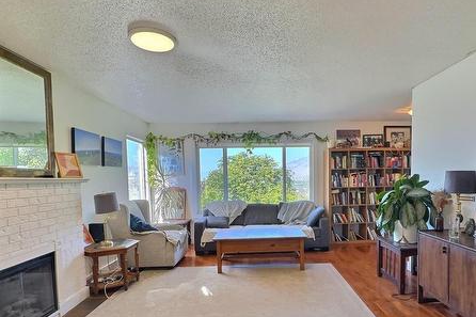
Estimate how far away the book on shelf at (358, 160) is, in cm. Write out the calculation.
Opposite edges: (350, 160), (365, 160)
True span ≈ 29.1 cm
Span in pixels = 365 - 350 = 15 px
Focal length ≈ 300 px
Depth = focal length * true span / span in pixels = 300 * 29.1 / 15 = 582.0 cm
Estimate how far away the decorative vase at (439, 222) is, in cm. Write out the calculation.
Opposite edges: (439, 211), (439, 231)
True span ≈ 20.6 cm
Span in pixels = 231 - 211 = 20 px
Depth = focal length * true span / span in pixels = 300 * 20.6 / 20 = 309.0 cm
